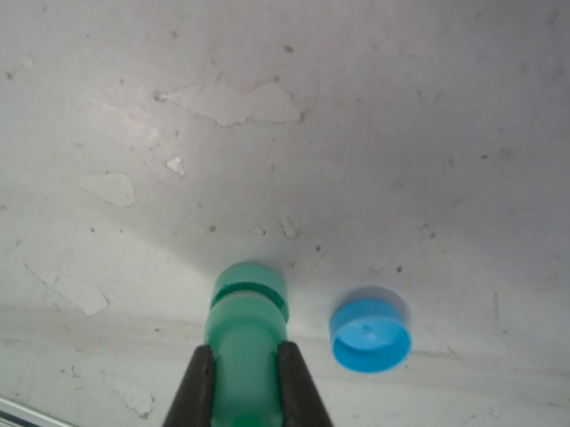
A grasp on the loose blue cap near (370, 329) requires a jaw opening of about 2.7 cm.
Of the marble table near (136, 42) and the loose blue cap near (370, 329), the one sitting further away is the loose blue cap.
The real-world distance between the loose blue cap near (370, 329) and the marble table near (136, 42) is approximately 11.5 cm.
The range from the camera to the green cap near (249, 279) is 10.7 cm.
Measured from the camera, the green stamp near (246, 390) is 7.6 cm away.
